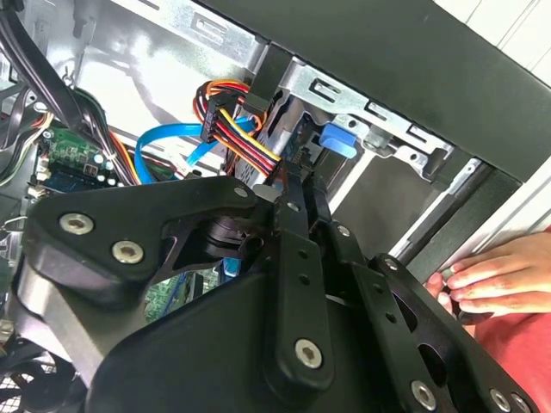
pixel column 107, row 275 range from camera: 6.6 centimetres
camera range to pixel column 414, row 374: 7.2 centimetres
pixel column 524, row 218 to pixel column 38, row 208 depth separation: 33.5 centimetres
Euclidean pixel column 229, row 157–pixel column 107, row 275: 19.4 centimetres
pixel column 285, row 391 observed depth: 6.1 centimetres
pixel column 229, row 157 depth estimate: 25.4 centimetres
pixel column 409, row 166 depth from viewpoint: 21.9 centimetres
